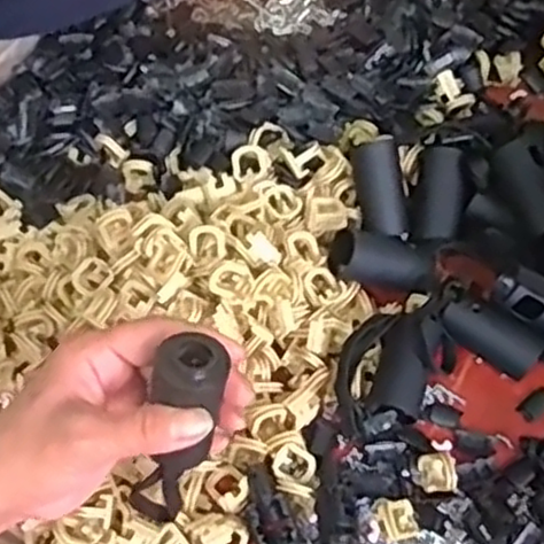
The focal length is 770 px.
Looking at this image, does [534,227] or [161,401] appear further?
[534,227]

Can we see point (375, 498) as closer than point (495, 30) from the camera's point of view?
Yes

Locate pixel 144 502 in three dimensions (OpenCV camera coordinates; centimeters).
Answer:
(-6.6, 11.9, 38.8)

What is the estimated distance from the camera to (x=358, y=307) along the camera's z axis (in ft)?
1.620

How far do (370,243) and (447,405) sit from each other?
110 mm

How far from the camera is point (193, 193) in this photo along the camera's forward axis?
503 millimetres

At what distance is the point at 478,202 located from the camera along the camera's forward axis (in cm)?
50.1

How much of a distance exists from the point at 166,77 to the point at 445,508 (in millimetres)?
332

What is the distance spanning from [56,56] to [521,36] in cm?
33.8

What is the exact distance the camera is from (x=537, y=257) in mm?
468

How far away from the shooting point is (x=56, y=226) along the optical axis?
0.495 meters

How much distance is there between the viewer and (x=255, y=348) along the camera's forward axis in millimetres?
457

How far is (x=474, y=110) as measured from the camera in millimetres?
555

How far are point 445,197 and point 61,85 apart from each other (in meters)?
0.272

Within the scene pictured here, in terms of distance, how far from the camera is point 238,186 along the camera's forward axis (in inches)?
19.70

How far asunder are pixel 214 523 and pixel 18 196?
254mm

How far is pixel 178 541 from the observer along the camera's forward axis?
41.3cm

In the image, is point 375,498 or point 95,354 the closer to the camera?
point 95,354

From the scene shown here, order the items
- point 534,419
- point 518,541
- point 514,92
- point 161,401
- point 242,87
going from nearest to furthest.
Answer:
point 161,401 → point 518,541 → point 534,419 → point 242,87 → point 514,92

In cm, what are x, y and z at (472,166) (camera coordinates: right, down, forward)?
(12.5, -6.5, 49.9)

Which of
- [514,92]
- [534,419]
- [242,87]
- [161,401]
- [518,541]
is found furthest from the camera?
[514,92]

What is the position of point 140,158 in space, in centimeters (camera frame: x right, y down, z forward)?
(-8.9, -7.5, 52.3)

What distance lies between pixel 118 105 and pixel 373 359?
0.240 meters
